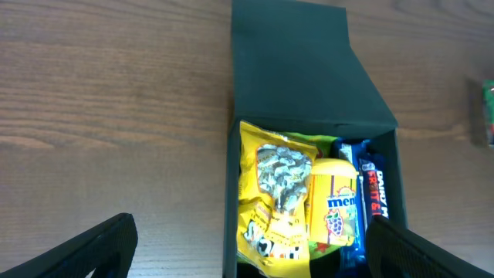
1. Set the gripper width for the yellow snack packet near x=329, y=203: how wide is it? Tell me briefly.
To grasp the yellow snack packet near x=329, y=203, the gripper must open about 5.3 cm.
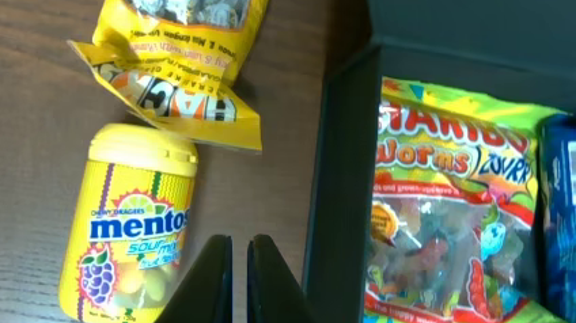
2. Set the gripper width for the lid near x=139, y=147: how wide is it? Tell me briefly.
To grasp the lid near x=139, y=147, the gripper must open about 1.9 cm.
